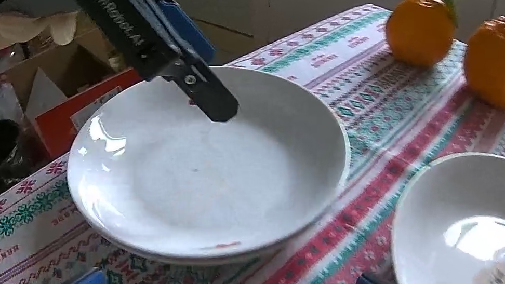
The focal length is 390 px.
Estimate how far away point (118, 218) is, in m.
0.228
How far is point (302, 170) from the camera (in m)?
0.253
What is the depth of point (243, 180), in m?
0.260
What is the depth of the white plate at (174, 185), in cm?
23.7
